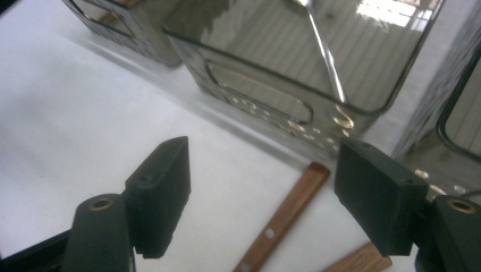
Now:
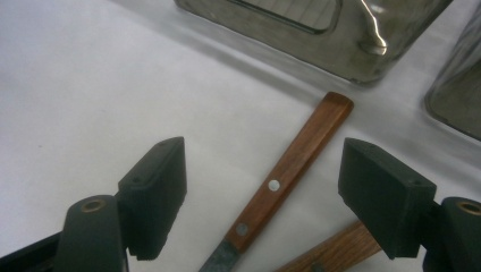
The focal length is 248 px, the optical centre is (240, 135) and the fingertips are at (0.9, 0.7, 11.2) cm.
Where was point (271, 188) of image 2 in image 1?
[268, 235]
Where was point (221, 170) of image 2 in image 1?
[230, 219]
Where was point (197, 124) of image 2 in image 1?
[213, 181]
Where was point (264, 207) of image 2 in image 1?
[262, 250]
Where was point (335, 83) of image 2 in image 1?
[317, 154]
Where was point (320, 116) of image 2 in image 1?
[305, 180]
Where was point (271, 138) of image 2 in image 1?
[269, 196]
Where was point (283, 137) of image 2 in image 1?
[278, 195]
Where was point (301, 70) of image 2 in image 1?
[293, 143]
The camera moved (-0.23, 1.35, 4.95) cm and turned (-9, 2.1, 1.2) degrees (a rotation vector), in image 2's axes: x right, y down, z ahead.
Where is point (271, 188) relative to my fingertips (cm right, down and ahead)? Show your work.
Same point in image 1: (268, 235)
Lens distortion: small
Without the rotation = (268, 235) rotated by (9, -2.1, -1.2) degrees = (259, 191)
Shift in x = 259 - 271 = -12 px
Pixels from centre = 259 - 240 = 19 px
Depth = (focal length * move right - pixels from centre * move ahead) / shift = (248 * (-0.23) - 19 * 4.95) / (-12) = (-57.04 - 94.05) / (-12) = -151.09 / (-12) = 12.6 cm
Right of the camera = (x - centre x) * depth / focal length = (271 - 240) * 12.6 / 248 = 1.6 cm
Down from the camera = (y - centre y) * depth / focal length = (188 - 135) * 12.6 / 248 = 2.7 cm
Offset = (right, down, depth) - fingertips = (1.6, 2.7, 12.6) - (0.9, 0.7, 11.2) = (0.7, 2.0, 1.4) cm
Between the fingers? no
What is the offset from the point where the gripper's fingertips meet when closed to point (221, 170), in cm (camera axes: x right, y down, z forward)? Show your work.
Same point in image 1: (230, 219)
Lens distortion: small
Without the rotation = (230, 219) rotated by (9, -2.1, -1.2) degrees = (223, 178)
Shift in y = 178 - 170 = 8 px, too small to triangulate
Depth: about 14.4 cm
Right of the camera = (x - centre x) * depth / focal length = (221 - 240) * 14.4 / 248 = -1.1 cm
Down from the camera = (y - centre y) * depth / focal length = (170 - 135) * 14.4 / 248 = 2.0 cm
Offset = (right, down, depth) - fingertips = (-1.1, 2.0, 14.4) - (0.9, 0.7, 11.2) = (-2.0, 1.3, 3.2) cm
Between the fingers? no
